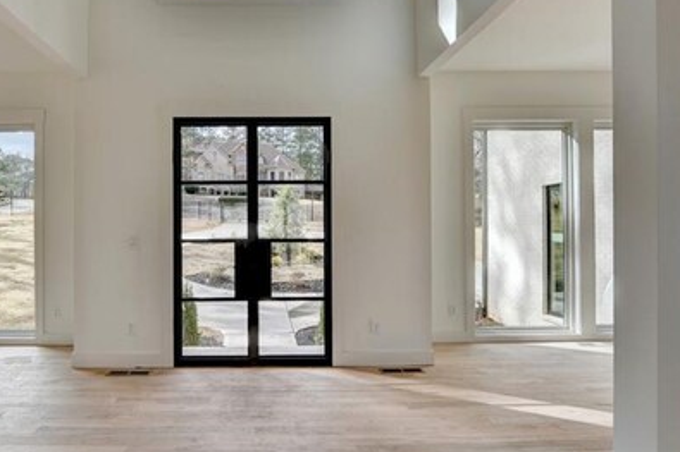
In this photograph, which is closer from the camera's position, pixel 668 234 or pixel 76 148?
pixel 668 234

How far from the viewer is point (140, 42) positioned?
15.6 feet

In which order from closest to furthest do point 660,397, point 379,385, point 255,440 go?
point 660,397 < point 255,440 < point 379,385

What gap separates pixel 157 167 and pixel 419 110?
247 cm

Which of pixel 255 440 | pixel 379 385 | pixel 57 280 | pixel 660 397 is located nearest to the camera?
pixel 660 397

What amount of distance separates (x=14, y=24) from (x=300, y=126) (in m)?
2.49

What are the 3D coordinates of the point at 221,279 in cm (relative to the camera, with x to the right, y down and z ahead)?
(-113, 50, 496)

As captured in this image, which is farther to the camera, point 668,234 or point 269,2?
point 269,2

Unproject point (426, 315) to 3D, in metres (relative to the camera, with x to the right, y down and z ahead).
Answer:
(0.77, 0.83, 5.05)

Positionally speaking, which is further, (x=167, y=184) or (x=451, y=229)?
(x=451, y=229)

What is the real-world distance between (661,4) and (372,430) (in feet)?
8.71

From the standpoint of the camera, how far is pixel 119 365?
4.66 metres

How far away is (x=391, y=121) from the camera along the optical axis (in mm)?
5062

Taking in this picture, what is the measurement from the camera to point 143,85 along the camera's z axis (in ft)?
15.7

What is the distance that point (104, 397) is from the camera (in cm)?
385

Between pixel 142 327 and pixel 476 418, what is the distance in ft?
9.65

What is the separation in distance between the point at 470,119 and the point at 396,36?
1590 mm

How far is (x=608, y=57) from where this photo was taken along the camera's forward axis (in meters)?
5.85

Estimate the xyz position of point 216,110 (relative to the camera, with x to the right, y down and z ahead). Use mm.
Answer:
(-1160, -1067, 4881)

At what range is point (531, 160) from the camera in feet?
21.1

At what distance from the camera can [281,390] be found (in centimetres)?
418

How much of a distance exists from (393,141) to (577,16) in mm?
1753

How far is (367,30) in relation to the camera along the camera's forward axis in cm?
502
